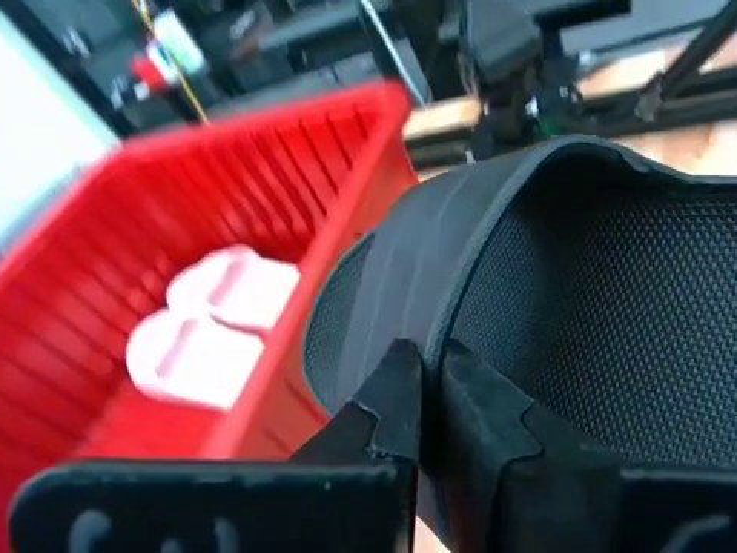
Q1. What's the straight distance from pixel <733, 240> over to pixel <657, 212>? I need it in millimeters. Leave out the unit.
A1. 22

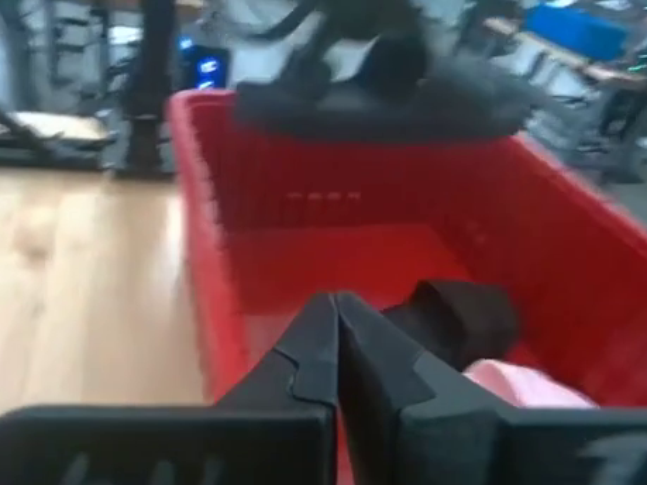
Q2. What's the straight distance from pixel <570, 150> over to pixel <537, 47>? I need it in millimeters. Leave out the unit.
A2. 892

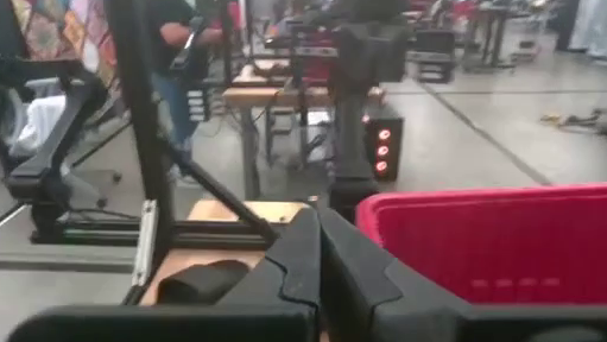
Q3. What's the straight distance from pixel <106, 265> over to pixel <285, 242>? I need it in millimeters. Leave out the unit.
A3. 2168

